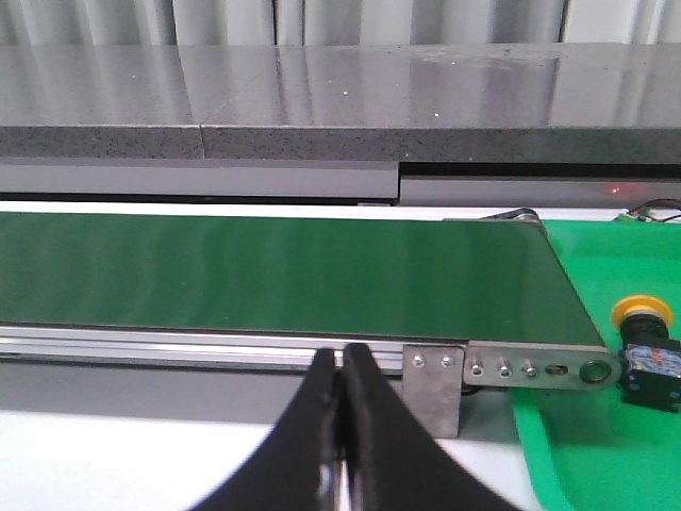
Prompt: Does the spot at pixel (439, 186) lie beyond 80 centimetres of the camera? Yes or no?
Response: no

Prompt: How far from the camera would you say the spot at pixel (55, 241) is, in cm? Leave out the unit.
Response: 40

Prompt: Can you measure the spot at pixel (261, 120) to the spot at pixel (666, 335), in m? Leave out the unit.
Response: 0.43

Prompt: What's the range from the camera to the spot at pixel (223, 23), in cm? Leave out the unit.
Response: 111

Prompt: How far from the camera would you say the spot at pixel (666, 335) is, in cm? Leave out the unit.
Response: 35

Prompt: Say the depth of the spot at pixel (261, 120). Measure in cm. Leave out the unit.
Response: 58

